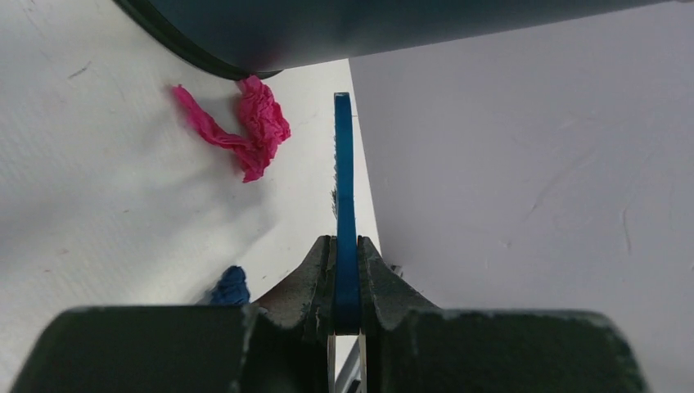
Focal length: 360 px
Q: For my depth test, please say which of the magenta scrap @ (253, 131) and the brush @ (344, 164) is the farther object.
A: The magenta scrap is further away.
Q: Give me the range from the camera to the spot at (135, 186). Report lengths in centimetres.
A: It's about 17.5 centimetres away.
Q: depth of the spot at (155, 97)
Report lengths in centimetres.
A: Looks like 18.4 centimetres.
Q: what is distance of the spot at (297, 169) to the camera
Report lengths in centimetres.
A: 30.6 centimetres or so.
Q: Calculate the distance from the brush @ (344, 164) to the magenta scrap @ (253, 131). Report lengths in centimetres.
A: Around 14.0 centimetres.
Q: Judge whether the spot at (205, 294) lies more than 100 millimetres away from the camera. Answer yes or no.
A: yes
